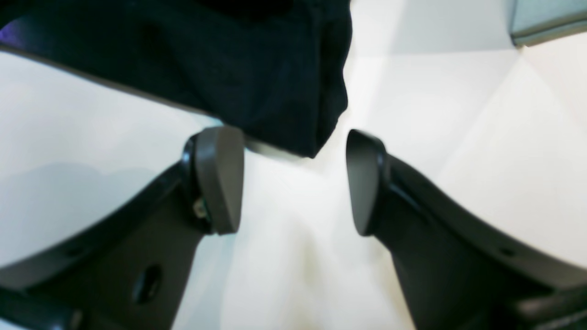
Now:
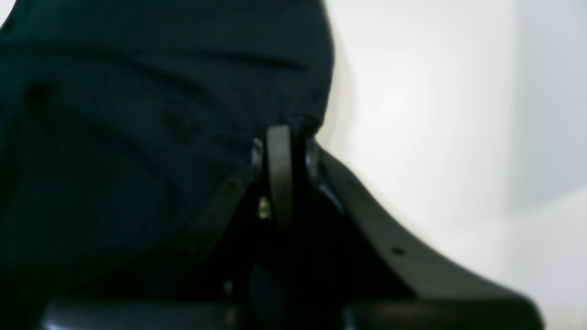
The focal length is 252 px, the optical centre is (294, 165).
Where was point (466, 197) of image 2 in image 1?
[375, 44]
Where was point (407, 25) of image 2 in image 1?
out of view
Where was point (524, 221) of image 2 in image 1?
[396, 63]
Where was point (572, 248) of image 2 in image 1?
[411, 81]
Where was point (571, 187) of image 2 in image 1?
[418, 54]
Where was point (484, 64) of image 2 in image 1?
out of view
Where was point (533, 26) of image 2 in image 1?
out of view
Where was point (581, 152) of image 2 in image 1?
[426, 40]
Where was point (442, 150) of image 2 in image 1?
[370, 16]
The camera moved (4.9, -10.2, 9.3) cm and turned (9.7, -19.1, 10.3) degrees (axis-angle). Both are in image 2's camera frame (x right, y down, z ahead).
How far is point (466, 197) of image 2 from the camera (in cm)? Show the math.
Same point in image 1: (375, 44)
Lens distortion: small
Without the rotation = (375, 44) rotated by (-9.7, 19.1, -10.3) degrees = (448, 57)
Disparity in y = 57 - 197 = -140 px
Pixels from centre = 57 - 165 = -108 px
Depth = (focal length · move down - pixels from centre · move ahead) / disparity = (252 · (-10.2) - (-108) · 9.3) / (-140) = (-2570.4 - (-1004.4)) / (-140) = -1566 / (-140) = 11.2 cm
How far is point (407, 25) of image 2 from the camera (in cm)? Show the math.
Same point in image 1: out of view, so can't triangulate
Depth by eye ≈ 12.2 cm
